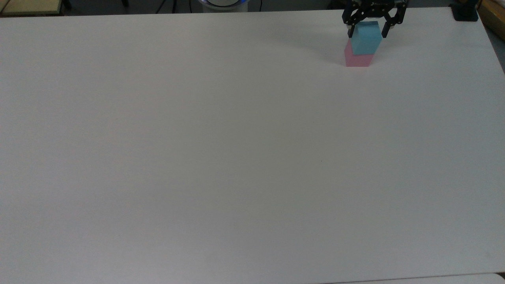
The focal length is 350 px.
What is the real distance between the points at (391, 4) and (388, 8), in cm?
0.9
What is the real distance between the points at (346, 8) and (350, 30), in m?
0.06
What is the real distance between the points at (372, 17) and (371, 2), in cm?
4.4
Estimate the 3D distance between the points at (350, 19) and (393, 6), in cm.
10.6
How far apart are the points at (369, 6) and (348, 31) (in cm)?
8.4
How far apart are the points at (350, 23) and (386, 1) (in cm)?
10.0
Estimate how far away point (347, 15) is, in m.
0.89
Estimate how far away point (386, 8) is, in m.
0.87
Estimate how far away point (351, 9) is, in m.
0.87
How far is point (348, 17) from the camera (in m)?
0.89
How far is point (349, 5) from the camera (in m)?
0.88
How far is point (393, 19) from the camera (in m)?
0.91
